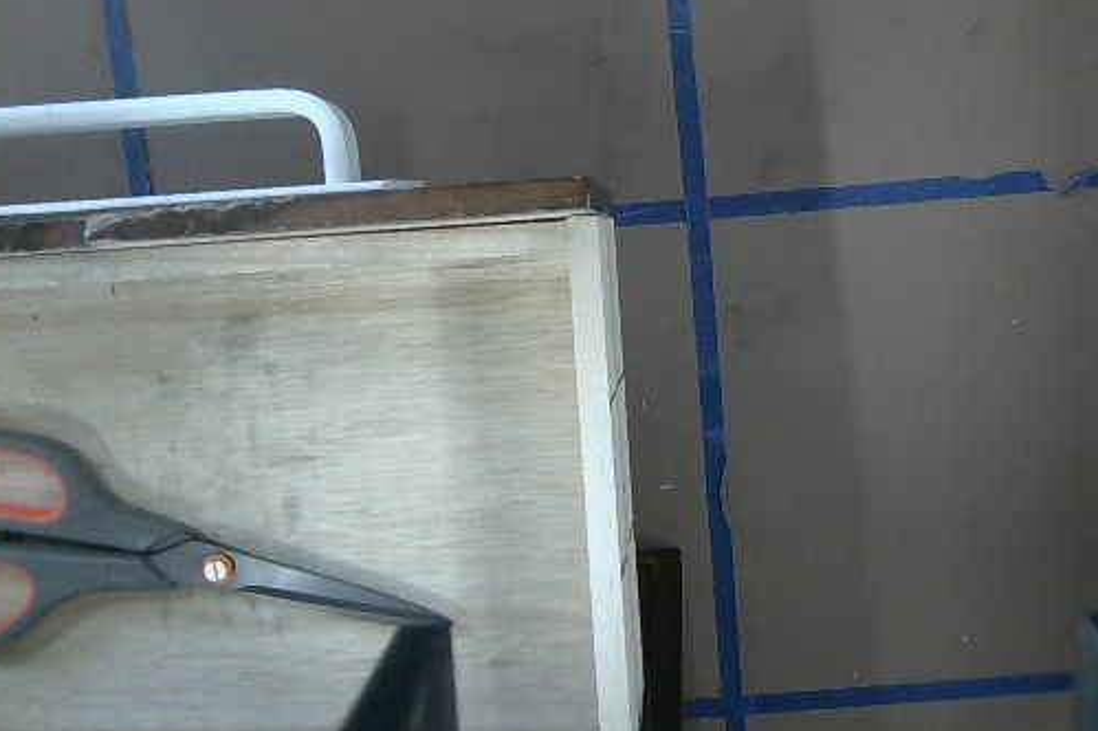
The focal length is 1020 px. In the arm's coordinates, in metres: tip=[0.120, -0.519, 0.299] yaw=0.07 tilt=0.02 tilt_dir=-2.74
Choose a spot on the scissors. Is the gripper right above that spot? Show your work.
Scissors: pixel (58, 538)
Where the gripper would land: (725, 326)
Gap right in the image ≈ -0.229 m
Gap up in the image ≈ -0.050 m
Image right, in the arm's axes = (cos(yaw), sin(yaw)) = (cos(0.07), sin(0.07)) = (0.998, 0.070)
Image up, in the arm's axes = (-sin(yaw), cos(yaw)) = (-0.070, 0.998)
Move = gap right * image right + gap up * image up = -0.229 * (0.998, 0.070) + (-0.050) * (-0.070, 0.998) = (-0.225, -0.066) m
Target = tip + move = (0.120, -0.519) + (-0.225, -0.066) = (-0.105, -0.585) m
Distance to move = sqrt((-0.225)^2 + (-0.066)^2) = 0.234 m
Lined up (within 0.02 m)? 0.234 >= 0.02, so no
